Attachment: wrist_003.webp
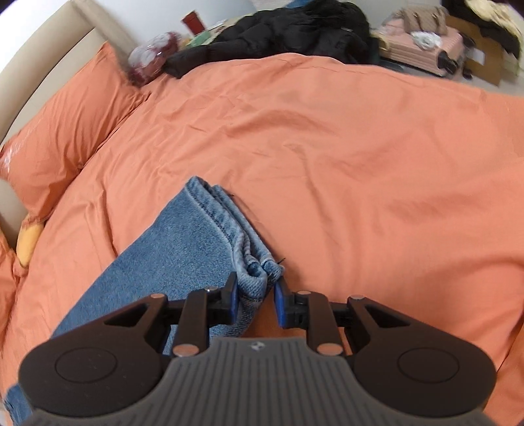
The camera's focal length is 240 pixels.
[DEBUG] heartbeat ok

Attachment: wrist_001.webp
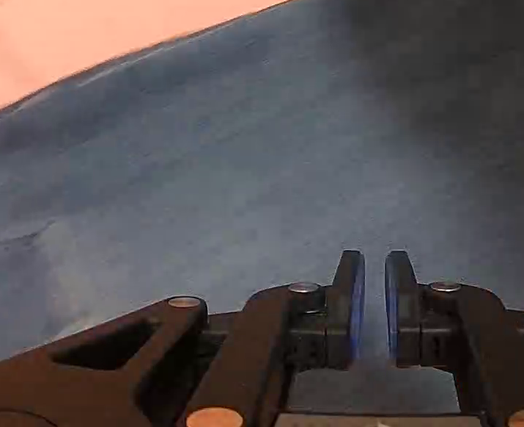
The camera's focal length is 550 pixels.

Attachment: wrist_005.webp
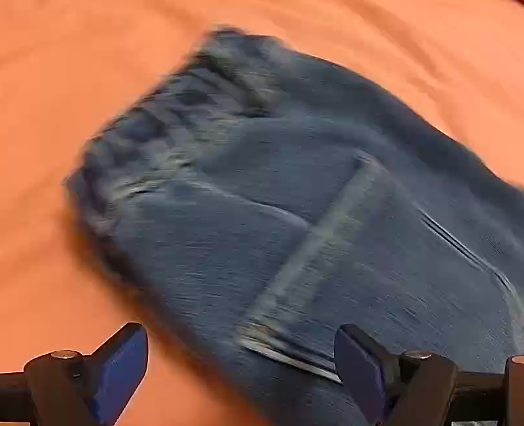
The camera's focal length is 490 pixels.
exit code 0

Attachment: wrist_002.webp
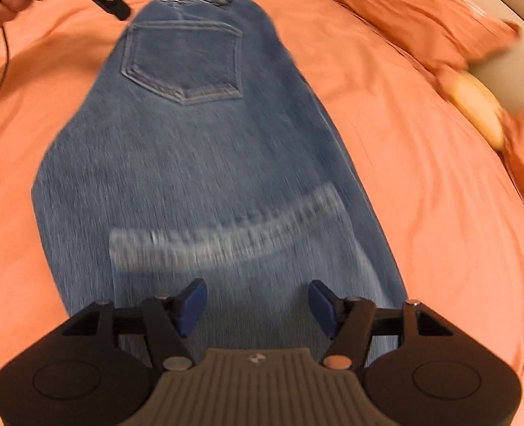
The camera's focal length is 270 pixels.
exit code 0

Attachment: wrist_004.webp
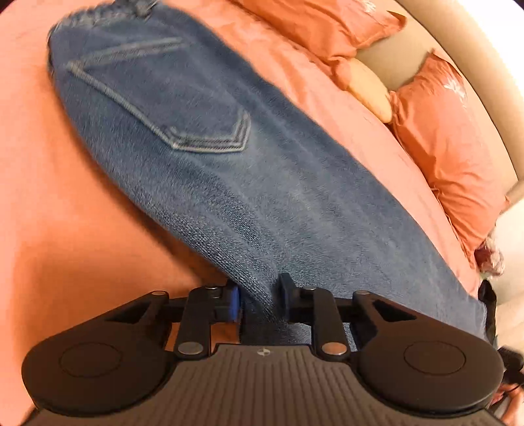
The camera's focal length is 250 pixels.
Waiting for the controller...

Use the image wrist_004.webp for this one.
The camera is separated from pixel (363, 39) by 21 in.
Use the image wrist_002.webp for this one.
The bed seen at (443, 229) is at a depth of 11 in.
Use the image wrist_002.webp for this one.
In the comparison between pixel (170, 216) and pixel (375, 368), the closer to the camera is pixel (375, 368).
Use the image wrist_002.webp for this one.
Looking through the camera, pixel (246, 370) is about 2 in away.
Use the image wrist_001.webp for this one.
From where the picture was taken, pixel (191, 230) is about 10 in away.
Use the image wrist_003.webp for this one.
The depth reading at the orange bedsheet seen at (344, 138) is 10 in.
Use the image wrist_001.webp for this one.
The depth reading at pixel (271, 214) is 10 in.
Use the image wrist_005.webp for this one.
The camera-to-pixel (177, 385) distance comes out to 7 in.
